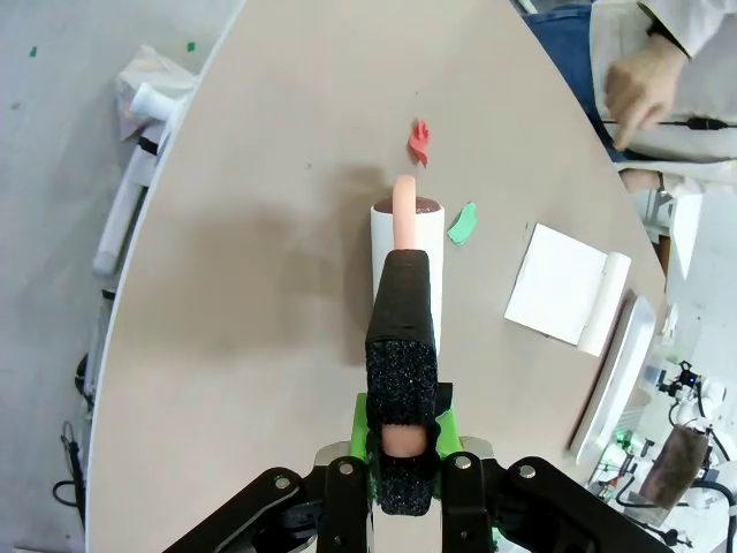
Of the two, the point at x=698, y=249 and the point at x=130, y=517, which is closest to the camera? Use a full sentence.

In the comparison between the point at x=698, y=249 and the point at x=130, y=517, the closer to the camera is the point at x=130, y=517.

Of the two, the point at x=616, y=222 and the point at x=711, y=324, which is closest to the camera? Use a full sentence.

In the comparison between the point at x=616, y=222 and the point at x=711, y=324, the closer to the camera is the point at x=616, y=222.

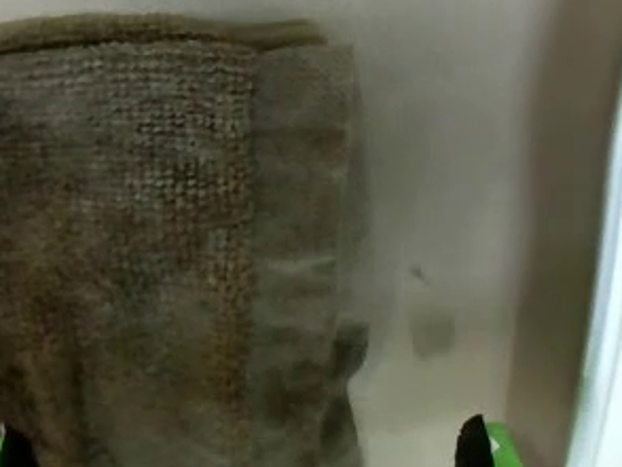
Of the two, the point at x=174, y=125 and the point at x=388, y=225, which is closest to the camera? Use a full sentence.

In the comparison between the point at x=174, y=125 and the point at x=388, y=225, the closer to the camera is the point at x=174, y=125.

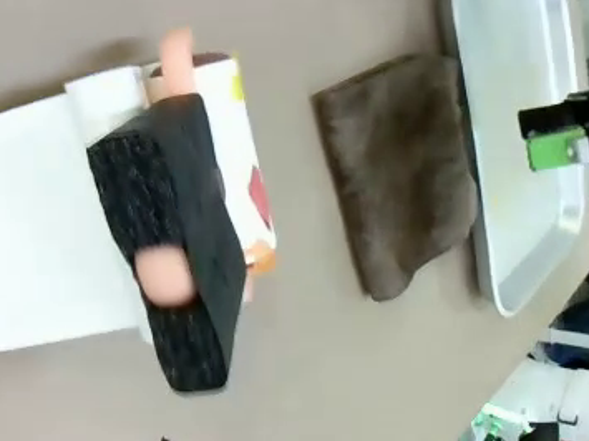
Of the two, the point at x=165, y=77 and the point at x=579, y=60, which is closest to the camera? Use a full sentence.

In the comparison between the point at x=165, y=77 and the point at x=579, y=60, the closer to the camera is the point at x=165, y=77.

